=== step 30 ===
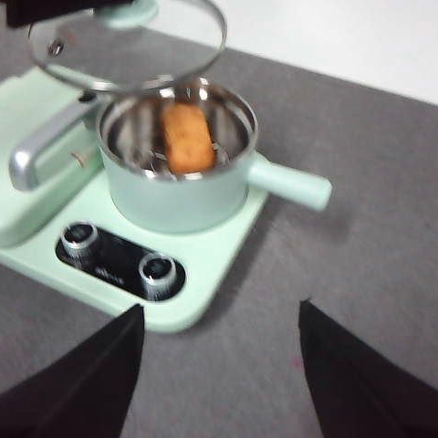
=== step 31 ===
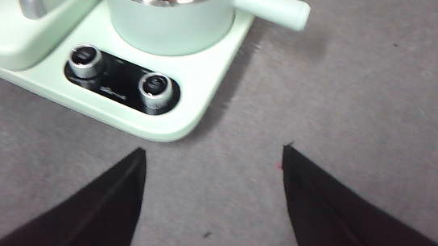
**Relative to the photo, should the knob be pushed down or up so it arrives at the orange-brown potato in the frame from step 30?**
up

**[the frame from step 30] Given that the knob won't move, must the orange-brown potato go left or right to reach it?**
left

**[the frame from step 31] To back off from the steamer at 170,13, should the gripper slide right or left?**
right

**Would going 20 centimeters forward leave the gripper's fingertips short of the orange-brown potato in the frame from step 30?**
Yes.

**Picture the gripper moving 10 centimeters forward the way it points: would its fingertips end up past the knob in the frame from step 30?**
No.

